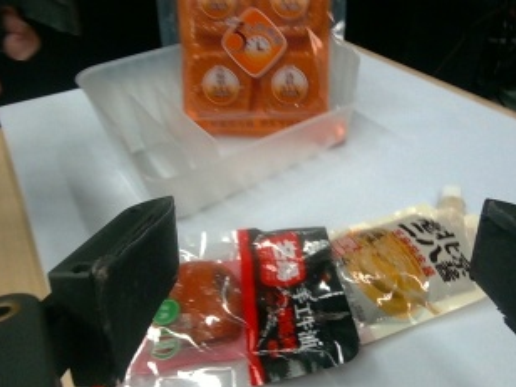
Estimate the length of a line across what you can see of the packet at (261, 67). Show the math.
Real size ≈ 14.6 cm
Endpoints: (183, 67), (329, 67)
Apparent size = 329 − 183 = 146 px
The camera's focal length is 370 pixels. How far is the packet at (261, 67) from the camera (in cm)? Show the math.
Depth = focal length × real size ÷ apparent size = 370 × 14.6 ÷ 146 = 37.0 cm
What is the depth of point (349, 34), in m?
1.57
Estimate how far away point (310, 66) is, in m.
0.36
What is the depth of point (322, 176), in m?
0.35
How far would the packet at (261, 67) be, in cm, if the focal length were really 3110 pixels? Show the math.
Depth = focal length × real size ÷ apparent size = 3110 × 14.6 ÷ 146 = 311.0 cm
